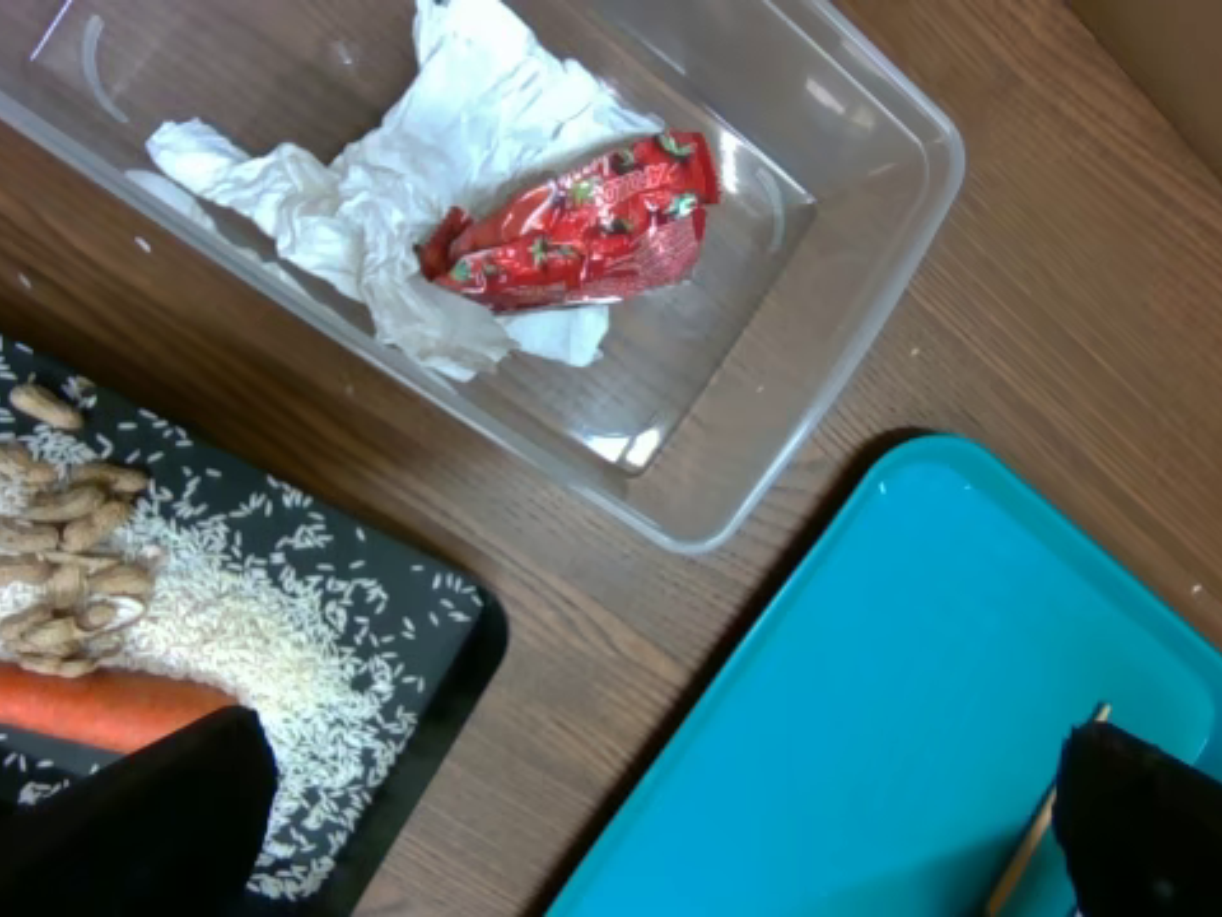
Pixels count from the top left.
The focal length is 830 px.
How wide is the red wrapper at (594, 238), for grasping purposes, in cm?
Looks like 4.7 cm.
